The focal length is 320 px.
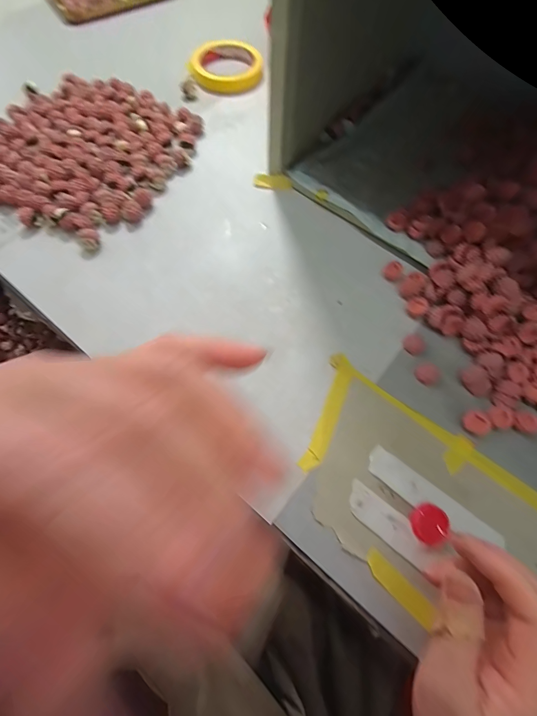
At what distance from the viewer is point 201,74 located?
17.91 inches

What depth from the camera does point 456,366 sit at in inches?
11.69

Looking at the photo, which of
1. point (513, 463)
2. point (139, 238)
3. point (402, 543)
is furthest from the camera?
point (139, 238)

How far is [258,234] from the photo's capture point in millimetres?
364

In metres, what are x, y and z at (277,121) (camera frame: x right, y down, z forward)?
(0.010, -0.246, 0.330)

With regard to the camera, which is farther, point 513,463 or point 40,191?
point 40,191

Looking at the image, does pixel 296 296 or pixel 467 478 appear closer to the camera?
pixel 467 478

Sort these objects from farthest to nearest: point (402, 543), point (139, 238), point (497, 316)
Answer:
point (139, 238)
point (497, 316)
point (402, 543)

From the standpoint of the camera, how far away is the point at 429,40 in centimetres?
41.7

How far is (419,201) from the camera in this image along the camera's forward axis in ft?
1.148

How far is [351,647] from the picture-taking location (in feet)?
1.030

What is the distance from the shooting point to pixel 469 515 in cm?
25.1

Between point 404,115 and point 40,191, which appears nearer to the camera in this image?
point 40,191

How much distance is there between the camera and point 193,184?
0.392m

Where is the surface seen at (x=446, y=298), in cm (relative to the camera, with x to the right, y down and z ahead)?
(17.5, -5.8, 31.4)

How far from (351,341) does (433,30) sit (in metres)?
0.435

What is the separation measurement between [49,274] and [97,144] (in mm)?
179

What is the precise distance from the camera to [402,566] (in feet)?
0.779

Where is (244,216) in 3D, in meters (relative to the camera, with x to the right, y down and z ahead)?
(-0.028, -0.167, 0.374)

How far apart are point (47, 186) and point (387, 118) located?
42.4cm

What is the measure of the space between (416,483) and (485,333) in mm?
156

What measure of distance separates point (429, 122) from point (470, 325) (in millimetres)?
303

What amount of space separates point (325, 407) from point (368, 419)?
0.038m
